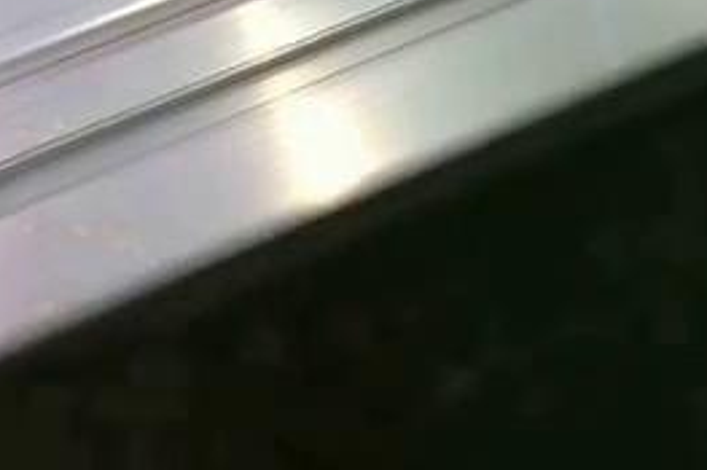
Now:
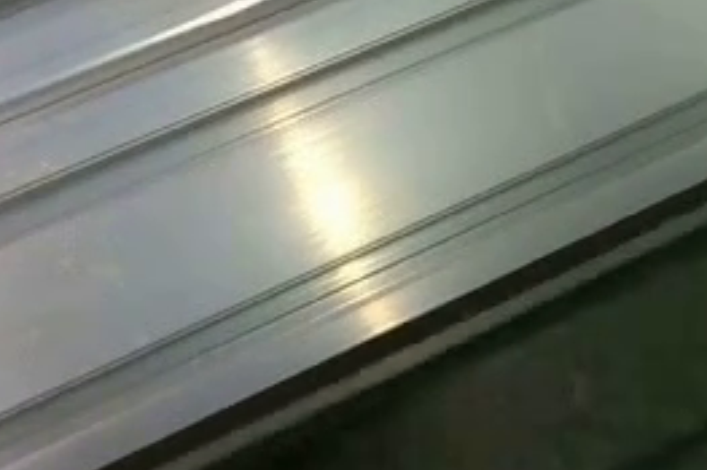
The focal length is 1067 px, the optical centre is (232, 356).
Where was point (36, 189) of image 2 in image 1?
[46, 151]
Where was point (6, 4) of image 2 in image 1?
out of view
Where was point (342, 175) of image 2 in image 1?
[372, 139]
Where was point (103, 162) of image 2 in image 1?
[118, 123]
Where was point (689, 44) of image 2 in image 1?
out of view
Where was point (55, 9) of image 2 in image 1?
out of view
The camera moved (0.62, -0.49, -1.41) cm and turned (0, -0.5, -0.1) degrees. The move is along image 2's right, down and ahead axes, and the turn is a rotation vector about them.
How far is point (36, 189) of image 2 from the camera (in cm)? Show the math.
Same point in image 1: (46, 151)
Lens distortion: small
Without the rotation = (46, 151) rotated by (0, 0.5, 0.1) degrees = (56, 151)
Parallax in y = 151 - 189 = -38 px
Pixels from centre = 151 - 356 = -205 px
Depth = (focal length * move down - pixels from centre * move ahead) / parallax = (1067 * (-0.49) - (-205) * (-1.41)) / (-38) = (-522.83 - 289.05) / (-38) = -811.88 / (-38) = 21.4 cm
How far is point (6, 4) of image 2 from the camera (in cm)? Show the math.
Same point in image 1: out of view, so can't triangulate
Estimated depth ≈ 21.7 cm
